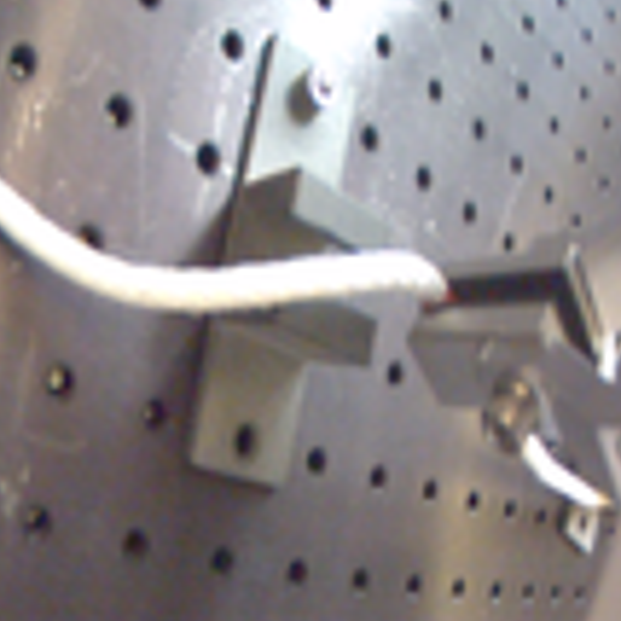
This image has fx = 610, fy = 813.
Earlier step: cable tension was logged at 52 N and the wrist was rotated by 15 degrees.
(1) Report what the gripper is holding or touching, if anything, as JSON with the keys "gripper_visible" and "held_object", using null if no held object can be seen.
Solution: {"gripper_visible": false, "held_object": null}
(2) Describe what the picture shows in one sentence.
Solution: A blurry close-up shows a thick white cable running across a grey bracket-like fixture towards another grey block, on a metal surface full of holes.
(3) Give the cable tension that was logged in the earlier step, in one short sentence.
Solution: The logged cable tension was 52 N.
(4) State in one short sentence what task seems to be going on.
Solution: A white cable seems to be being routed through or past fixtures mounted on a perforated metal board.
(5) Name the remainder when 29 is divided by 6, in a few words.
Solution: The remainder is 5.
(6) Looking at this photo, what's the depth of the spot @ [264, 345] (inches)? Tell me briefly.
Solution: Approximately 6.0 in.
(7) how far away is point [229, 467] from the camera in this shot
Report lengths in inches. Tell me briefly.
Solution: It's about 5.8 in away.
